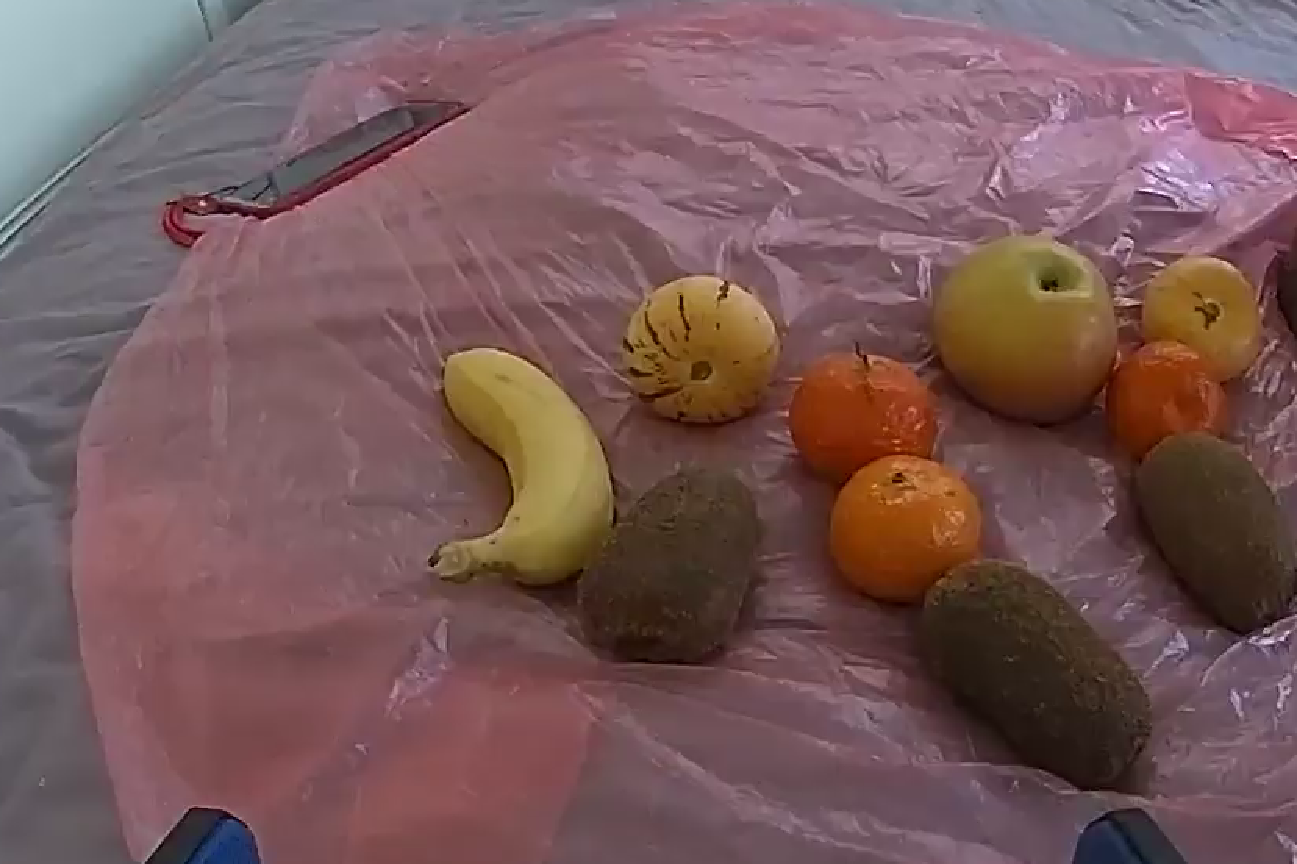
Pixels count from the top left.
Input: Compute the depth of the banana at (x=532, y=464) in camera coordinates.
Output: 29.9 cm
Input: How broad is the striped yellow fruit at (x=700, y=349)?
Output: 5.3 cm
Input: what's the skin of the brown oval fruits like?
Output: rough and fuzzy looking
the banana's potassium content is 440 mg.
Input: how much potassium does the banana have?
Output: 440 mg
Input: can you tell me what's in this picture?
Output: a bunch of fruit, including a banana, kiwis, oranges and an apple, is spread out on a sheet of pinkish see-through plastic over a grey cloth.
